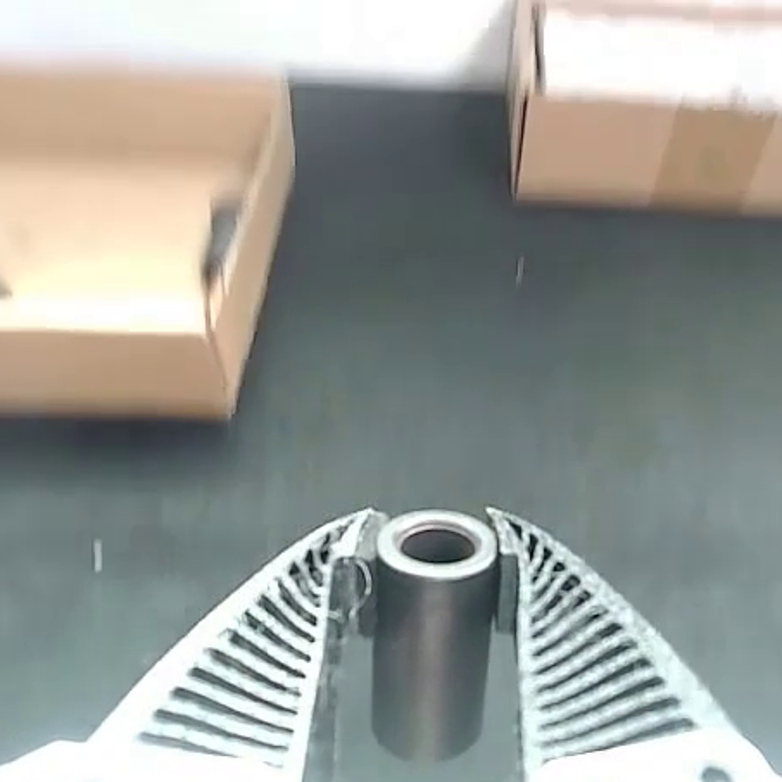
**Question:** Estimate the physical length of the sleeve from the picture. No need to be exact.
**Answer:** 4 centimeters

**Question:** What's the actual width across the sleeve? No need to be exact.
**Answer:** 2 centimeters

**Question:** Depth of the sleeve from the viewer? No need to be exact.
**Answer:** 12 centimeters

